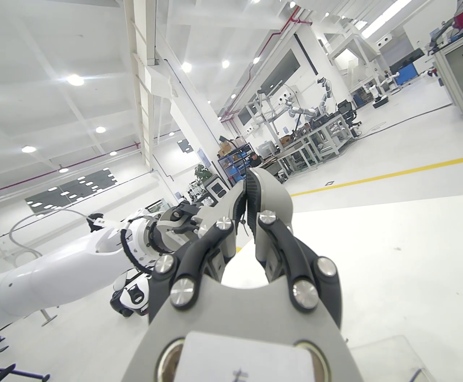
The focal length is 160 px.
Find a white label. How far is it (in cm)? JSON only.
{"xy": [209, 357], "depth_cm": 4.7}
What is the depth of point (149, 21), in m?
2.354
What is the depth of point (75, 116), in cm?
370.0
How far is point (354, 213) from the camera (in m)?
0.497
